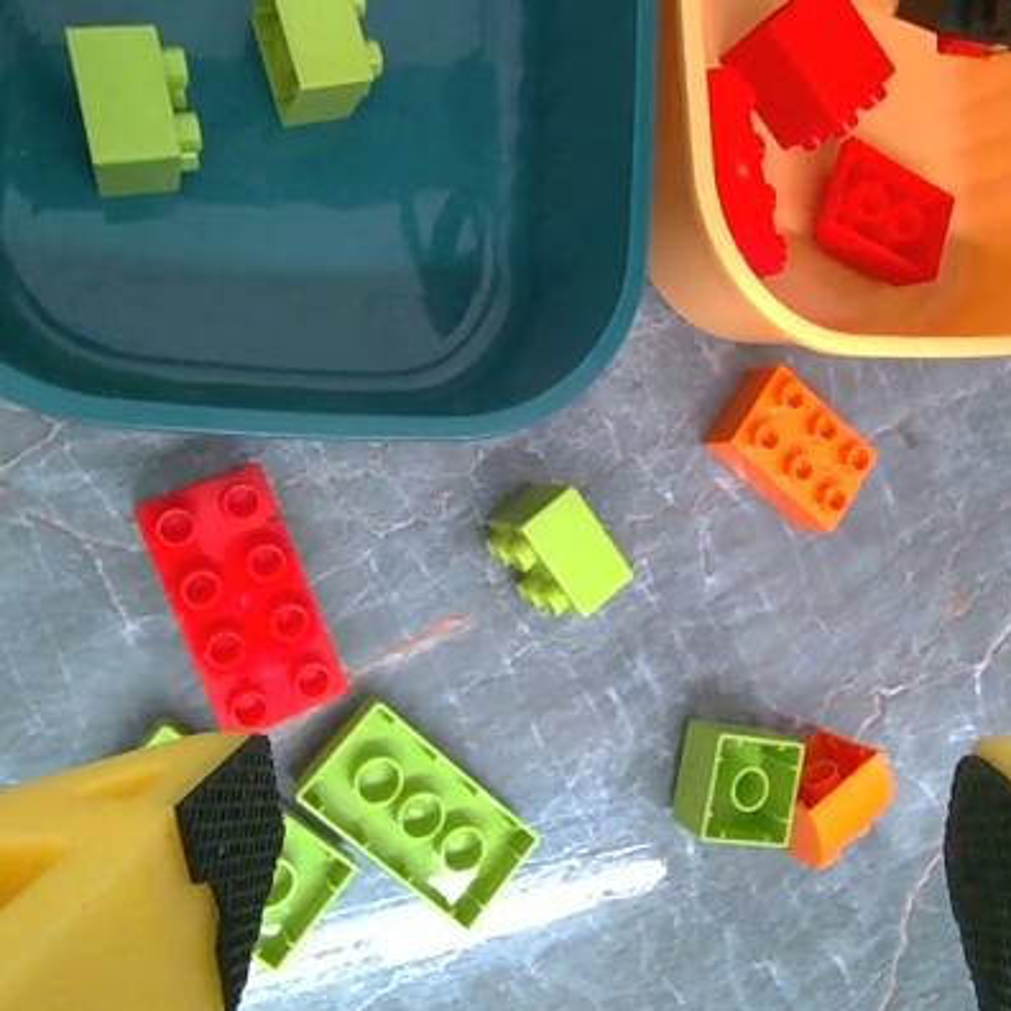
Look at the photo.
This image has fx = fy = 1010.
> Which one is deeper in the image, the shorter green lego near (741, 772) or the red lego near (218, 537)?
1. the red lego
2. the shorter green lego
2.
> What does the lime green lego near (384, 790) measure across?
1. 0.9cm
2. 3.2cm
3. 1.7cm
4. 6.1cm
2.
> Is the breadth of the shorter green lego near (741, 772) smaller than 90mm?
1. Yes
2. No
1.
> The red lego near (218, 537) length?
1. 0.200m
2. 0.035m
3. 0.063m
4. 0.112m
3.
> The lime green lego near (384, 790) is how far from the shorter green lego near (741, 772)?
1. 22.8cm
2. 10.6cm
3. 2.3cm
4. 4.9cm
2.
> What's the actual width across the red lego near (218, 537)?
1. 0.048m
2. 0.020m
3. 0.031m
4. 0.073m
3.
